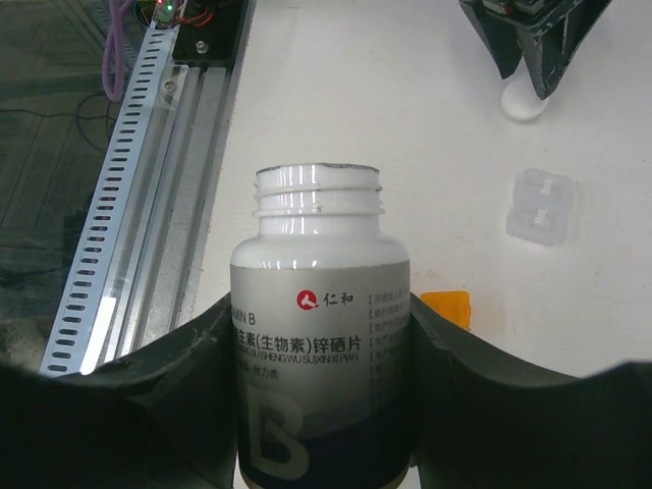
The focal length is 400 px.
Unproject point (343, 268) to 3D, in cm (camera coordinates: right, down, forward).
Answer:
(0.4, 0.5, 9.1)

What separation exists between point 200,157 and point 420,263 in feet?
0.787

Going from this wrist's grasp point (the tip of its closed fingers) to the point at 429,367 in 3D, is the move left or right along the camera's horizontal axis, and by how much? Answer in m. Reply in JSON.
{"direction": "right", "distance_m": 0.025}

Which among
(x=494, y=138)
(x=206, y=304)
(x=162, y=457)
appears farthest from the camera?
(x=494, y=138)

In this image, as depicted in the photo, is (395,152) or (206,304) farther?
(395,152)

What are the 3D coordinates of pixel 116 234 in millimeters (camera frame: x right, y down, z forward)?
(-202, -12, 378)

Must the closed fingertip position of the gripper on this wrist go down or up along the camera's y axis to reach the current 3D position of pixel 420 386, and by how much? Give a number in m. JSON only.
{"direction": "down", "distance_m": 0.018}

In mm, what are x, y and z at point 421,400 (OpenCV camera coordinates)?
(24, 39, 101)

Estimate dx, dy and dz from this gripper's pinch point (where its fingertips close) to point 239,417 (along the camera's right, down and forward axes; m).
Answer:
(-0.022, 0.027, -0.045)

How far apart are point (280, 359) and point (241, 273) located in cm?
2.3

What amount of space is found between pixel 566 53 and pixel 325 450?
34.3 cm

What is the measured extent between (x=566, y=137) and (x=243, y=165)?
11.99 inches

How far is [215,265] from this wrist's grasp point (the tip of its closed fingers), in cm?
22.7

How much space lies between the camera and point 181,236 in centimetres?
37.1

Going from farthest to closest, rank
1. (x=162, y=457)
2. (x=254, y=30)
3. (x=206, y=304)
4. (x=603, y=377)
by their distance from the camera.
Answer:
(x=254, y=30)
(x=206, y=304)
(x=162, y=457)
(x=603, y=377)

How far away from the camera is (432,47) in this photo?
16.20 inches

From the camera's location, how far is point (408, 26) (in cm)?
42.4

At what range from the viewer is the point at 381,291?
0.313 ft

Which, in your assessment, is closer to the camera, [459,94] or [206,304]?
[206,304]

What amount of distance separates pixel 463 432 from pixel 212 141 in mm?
388

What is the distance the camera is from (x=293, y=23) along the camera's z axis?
440 mm

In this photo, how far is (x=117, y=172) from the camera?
15.80 inches

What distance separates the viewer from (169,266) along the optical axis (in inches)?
14.28

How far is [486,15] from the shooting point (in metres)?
0.320

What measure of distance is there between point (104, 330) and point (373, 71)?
0.359 meters

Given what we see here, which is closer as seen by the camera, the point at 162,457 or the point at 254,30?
the point at 162,457

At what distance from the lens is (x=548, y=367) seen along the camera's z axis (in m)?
0.302
